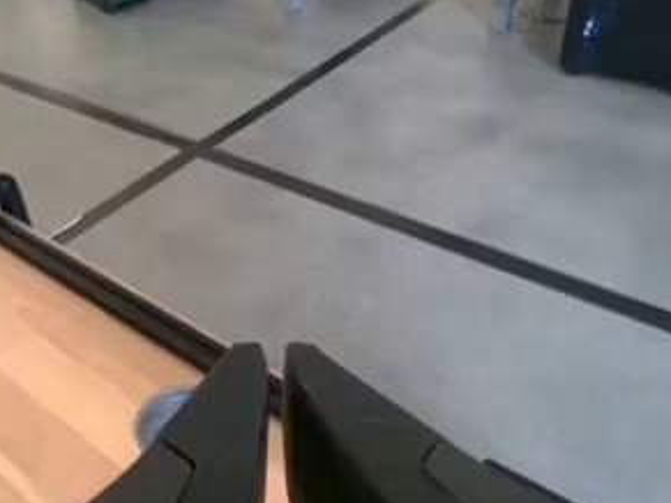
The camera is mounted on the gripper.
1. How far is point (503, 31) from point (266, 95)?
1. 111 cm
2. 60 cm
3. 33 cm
1. 111 cm
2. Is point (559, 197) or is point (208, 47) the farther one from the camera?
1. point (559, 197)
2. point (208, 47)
2. point (208, 47)
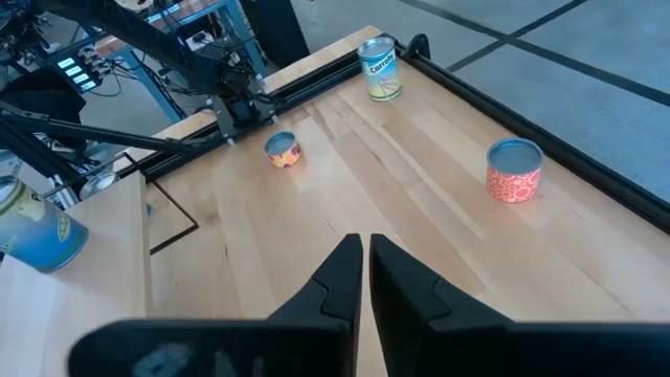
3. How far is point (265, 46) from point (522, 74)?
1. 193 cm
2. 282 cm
1. 193 cm
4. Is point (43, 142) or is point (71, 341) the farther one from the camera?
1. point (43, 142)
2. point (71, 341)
1. point (43, 142)
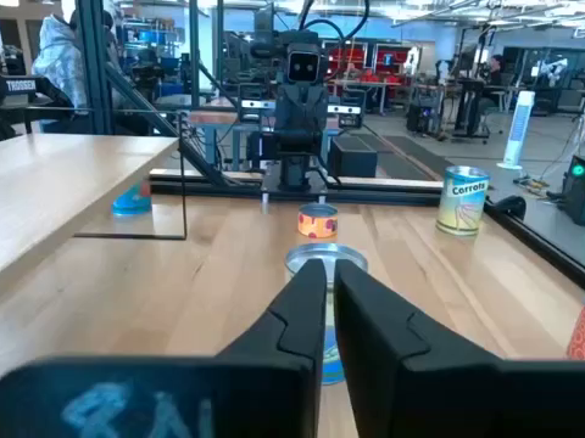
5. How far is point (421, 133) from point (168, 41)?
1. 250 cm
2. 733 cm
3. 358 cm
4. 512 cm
3. 358 cm
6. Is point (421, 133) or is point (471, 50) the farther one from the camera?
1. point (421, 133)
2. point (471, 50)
1. point (421, 133)
